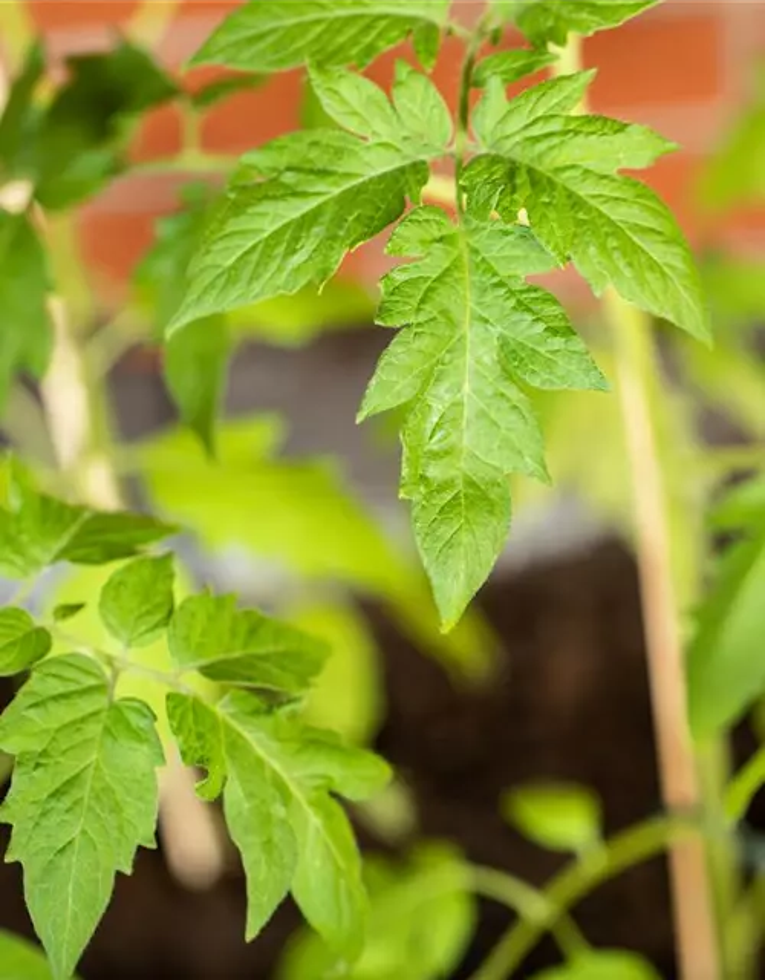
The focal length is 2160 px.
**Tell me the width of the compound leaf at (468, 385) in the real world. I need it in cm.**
Best guess: 4.4 centimeters.

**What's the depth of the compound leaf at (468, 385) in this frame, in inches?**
Somewhere near 16.4 inches.

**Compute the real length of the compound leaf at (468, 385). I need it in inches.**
close to 3.1 inches

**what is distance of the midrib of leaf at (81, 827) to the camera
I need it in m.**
Around 0.437 meters.

